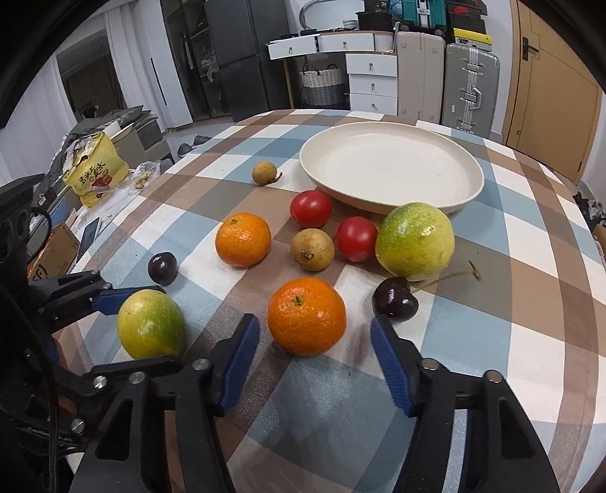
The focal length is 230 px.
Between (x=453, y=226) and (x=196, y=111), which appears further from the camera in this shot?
(x=196, y=111)

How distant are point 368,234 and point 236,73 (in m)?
2.89

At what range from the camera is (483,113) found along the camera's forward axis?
125.9 cm

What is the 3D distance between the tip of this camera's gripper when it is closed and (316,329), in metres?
0.008

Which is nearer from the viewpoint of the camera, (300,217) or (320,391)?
(320,391)

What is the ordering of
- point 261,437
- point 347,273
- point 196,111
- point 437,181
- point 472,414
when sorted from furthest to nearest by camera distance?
1. point 196,111
2. point 437,181
3. point 347,273
4. point 261,437
5. point 472,414

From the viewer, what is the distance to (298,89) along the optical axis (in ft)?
6.74

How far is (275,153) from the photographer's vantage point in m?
0.32

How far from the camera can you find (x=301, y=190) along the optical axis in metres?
0.25

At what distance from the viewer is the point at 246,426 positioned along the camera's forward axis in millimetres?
109

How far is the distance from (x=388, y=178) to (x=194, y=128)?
3.77 metres

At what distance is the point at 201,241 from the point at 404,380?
215 millimetres

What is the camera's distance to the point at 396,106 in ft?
5.36

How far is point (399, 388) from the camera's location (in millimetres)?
75

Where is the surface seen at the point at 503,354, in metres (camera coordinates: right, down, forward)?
(0.130, 0.063, 0.112)

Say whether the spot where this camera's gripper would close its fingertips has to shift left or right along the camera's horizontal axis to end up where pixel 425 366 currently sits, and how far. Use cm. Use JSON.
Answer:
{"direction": "right", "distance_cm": 4.0}

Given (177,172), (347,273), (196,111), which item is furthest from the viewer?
(196,111)

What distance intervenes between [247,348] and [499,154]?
468 mm

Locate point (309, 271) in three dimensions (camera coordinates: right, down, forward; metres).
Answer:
(-0.004, 0.007, 0.177)

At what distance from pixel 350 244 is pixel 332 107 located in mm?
2350

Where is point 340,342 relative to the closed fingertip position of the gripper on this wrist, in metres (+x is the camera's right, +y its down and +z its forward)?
(0.015, 0.014, 0.010)

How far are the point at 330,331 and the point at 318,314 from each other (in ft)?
0.04

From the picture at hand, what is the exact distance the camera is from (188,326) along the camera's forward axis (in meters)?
0.16

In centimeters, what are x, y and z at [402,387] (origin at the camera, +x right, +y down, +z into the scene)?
(3.2, 4.5, 7.2)

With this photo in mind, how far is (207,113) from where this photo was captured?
8.942ft

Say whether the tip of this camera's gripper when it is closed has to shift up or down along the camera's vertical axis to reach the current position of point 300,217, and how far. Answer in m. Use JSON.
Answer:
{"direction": "up", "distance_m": 0.074}

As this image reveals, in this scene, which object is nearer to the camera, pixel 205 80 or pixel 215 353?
pixel 215 353
